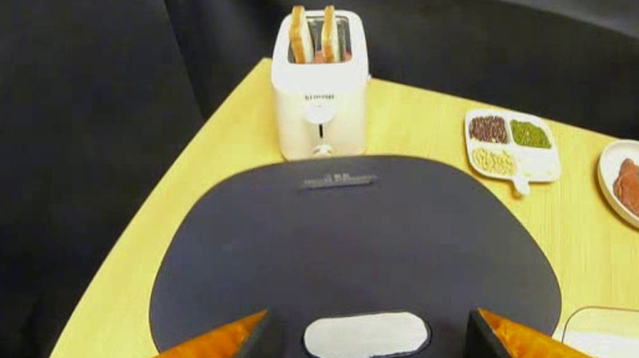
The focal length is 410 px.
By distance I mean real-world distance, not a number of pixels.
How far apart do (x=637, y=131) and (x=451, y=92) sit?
41.5 centimetres

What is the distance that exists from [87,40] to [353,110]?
1.891ft

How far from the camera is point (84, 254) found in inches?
33.45

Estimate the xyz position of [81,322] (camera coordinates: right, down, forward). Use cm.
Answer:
(-28.3, 18.6, 37.2)

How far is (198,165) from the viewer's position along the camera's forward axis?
0.527 metres

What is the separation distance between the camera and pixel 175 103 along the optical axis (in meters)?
0.918

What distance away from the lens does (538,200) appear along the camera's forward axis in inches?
18.20

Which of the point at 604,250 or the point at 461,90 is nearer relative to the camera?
the point at 604,250

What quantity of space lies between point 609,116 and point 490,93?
0.850 feet

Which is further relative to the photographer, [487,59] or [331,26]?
[487,59]

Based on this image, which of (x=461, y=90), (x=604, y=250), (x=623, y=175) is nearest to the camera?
(x=604, y=250)

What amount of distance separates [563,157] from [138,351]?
63.3 centimetres

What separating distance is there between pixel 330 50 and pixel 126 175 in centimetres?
66.6

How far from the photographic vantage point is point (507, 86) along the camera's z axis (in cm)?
67.4

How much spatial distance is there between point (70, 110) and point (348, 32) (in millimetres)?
579

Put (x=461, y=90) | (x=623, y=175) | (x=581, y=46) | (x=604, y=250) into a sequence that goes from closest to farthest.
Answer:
(x=604, y=250), (x=623, y=175), (x=581, y=46), (x=461, y=90)

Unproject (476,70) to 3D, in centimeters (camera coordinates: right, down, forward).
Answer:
(28.8, -23.3, 67.4)

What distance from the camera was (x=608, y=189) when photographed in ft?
1.439

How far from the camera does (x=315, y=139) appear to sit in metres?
0.474

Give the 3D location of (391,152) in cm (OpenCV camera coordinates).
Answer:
(9.7, -4.1, 53.0)

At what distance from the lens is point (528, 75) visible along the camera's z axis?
0.638m

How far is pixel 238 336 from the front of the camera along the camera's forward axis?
0.132 meters
